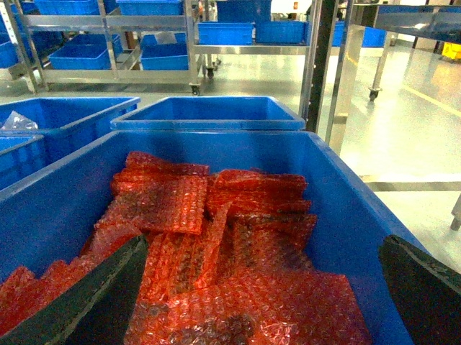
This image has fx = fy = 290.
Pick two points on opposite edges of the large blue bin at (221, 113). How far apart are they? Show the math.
True size ≈ 35.2 cm
Opposite edges: (127, 113), (294, 113)
Apparent size = 294 − 127 = 167 px
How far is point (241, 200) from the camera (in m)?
0.409
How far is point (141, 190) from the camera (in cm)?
43.3
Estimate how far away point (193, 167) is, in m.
0.481
